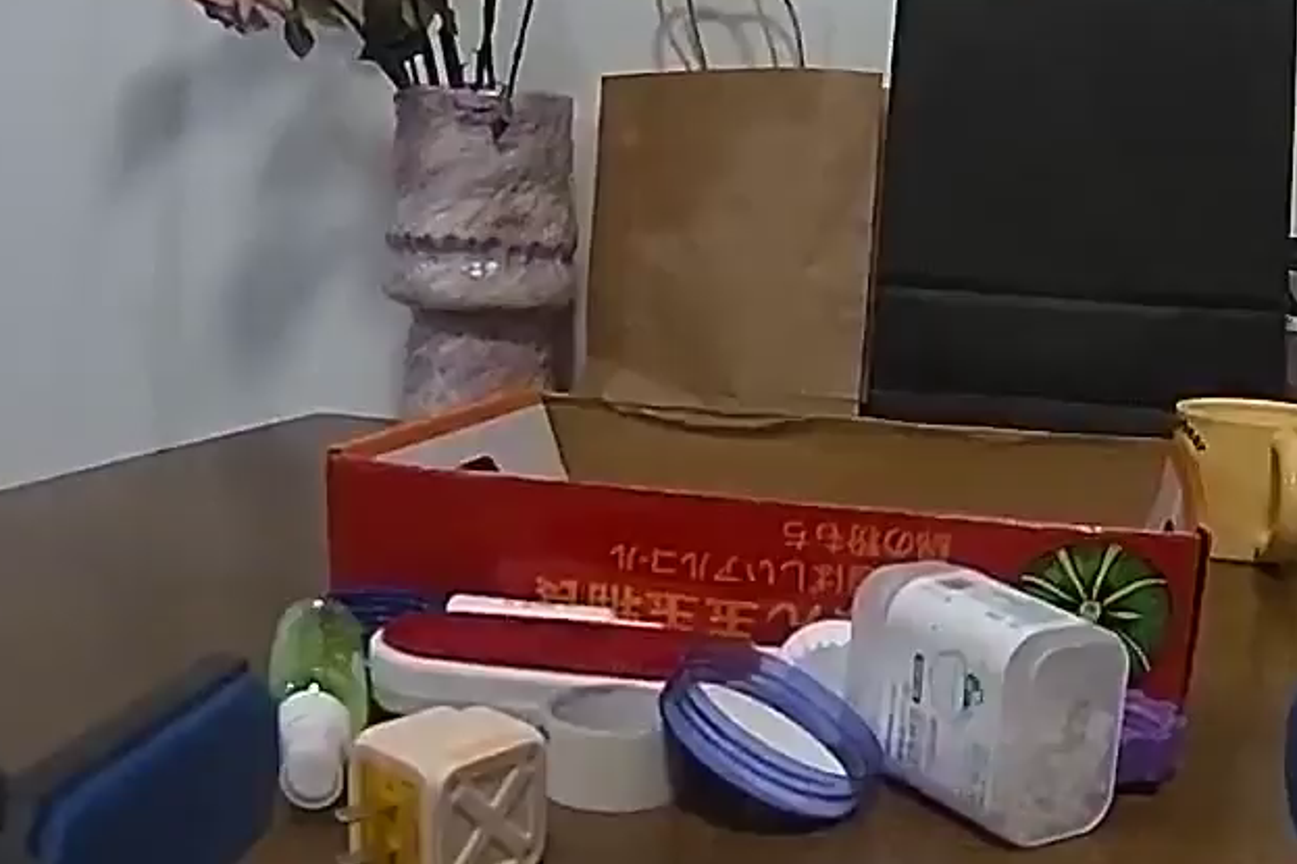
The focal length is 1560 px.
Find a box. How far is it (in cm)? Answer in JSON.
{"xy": [698, 521], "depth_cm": 55.4}
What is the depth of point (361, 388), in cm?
118.0
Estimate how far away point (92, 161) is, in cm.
122.9
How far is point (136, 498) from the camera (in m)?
0.793
